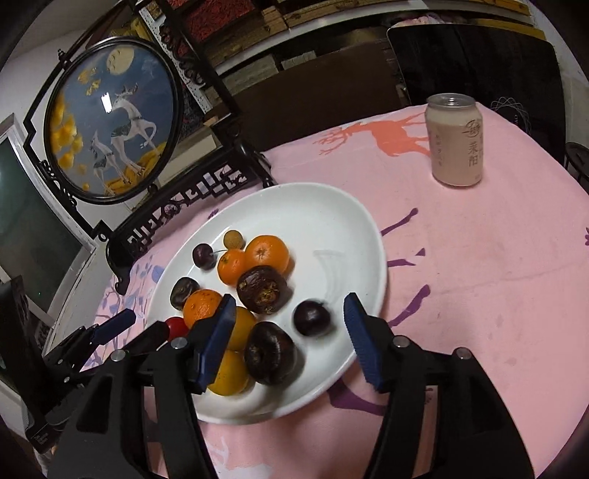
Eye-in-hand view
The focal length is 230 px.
- Depth estimate for the surface at (228, 177), please. Report lengths in cm. Reply in plain English.
- Estimated at 37.1 centimetres.
- Depth-wise, which is further back, the surface at (160, 289) or the surface at (195, 297)? Reply in plain English.
- The surface at (160, 289) is further away.
- What depth does the camera see the surface at (433, 175) at (cm)? Reply in plain English.
- I'd estimate 21.6 centimetres.
